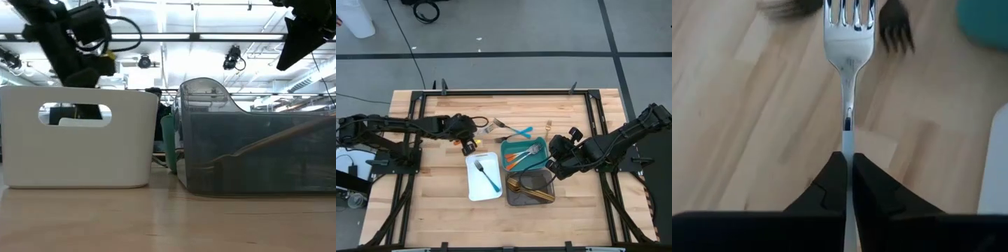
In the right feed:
closest to cam between the spot at pixel x=987, y=165 and the spot at pixel x=755, y=63? Answer: spot at pixel x=987, y=165
What's farther from the viewpoint: the spot at pixel x=707, y=71 or the spot at pixel x=983, y=188? Answer: spot at pixel x=707, y=71
Identify the one closer to the camera: the spot at pixel x=873, y=201 or the spot at pixel x=746, y=65. Answer: spot at pixel x=873, y=201
what depth is the spot at pixel x=866, y=146 at
(Unit: cm) Answer: 19
